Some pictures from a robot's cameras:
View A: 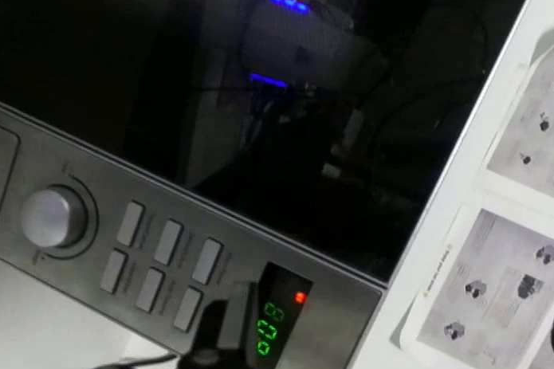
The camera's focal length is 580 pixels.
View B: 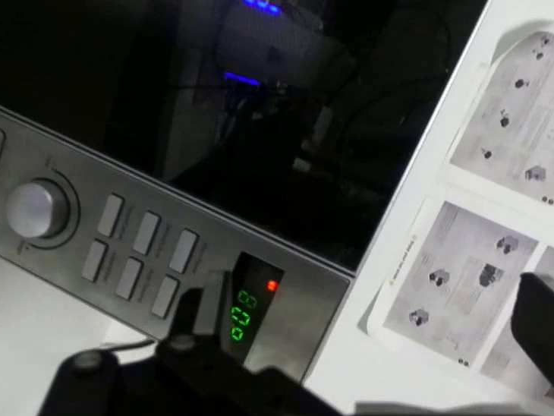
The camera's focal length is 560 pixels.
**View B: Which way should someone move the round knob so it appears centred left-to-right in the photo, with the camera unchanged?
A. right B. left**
A.

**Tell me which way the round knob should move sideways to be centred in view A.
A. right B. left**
A.

